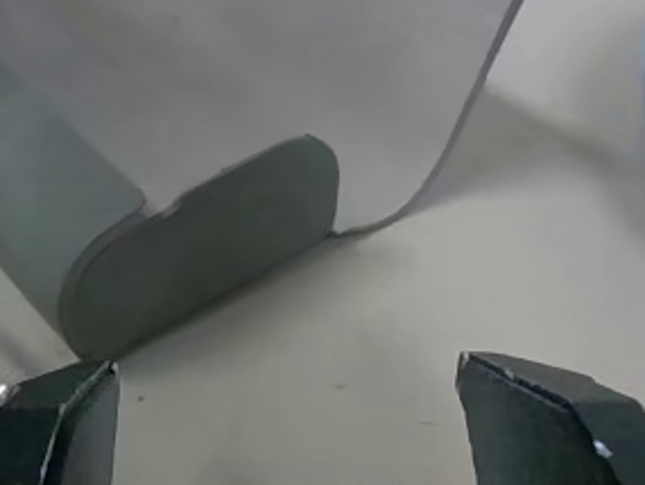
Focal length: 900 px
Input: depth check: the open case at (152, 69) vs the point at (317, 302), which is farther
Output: The open case at (152, 69).
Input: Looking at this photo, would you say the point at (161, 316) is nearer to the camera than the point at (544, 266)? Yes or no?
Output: Yes.
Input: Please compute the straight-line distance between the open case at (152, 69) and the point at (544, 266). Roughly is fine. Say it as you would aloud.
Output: Four inches.
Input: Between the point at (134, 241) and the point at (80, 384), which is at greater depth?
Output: The point at (134, 241).
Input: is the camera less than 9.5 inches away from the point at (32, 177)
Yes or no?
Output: Yes.
